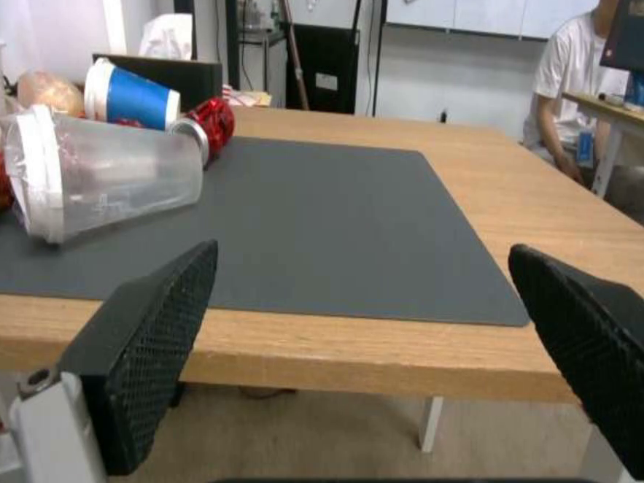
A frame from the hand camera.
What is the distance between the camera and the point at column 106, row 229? 336 mm
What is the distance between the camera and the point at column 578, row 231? 384 mm
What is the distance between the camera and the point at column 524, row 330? 251 mm
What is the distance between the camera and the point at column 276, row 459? 1020 mm
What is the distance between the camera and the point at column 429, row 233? 364 mm
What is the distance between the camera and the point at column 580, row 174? 1657 mm
